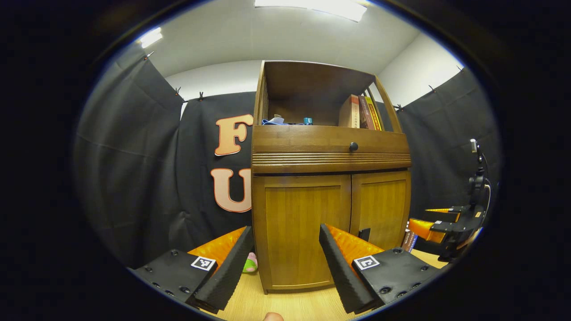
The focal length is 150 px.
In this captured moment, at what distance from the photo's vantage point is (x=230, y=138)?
35.58 inches

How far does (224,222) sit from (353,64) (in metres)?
2.89

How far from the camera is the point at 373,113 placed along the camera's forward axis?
0.58 metres

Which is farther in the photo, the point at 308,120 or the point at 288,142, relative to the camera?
the point at 308,120

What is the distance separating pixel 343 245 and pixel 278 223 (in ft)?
0.95

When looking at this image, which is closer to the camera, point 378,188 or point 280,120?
point 378,188

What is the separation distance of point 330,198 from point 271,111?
27.09 inches

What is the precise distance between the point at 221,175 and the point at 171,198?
38.9 centimetres

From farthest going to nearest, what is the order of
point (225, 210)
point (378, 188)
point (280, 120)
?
point (225, 210) → point (280, 120) → point (378, 188)

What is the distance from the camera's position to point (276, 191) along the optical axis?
1.193ft

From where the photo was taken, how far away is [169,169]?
69.9 cm

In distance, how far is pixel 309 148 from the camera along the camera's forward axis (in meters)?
0.38

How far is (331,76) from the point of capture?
60.7 centimetres

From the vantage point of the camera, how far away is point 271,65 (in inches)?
21.77

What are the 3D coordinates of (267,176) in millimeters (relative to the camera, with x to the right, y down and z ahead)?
(-45, 41, 367)

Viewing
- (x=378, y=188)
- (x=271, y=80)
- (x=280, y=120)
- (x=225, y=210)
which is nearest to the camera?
(x=378, y=188)

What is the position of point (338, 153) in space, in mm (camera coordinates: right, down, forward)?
(148, -28, 378)

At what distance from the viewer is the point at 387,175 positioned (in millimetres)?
379

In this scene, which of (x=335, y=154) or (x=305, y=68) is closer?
(x=335, y=154)

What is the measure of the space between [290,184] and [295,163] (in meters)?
0.06

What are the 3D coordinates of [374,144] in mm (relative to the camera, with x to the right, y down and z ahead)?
(287, -66, 388)

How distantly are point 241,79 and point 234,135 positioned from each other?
115.2 centimetres

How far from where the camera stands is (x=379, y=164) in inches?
14.73
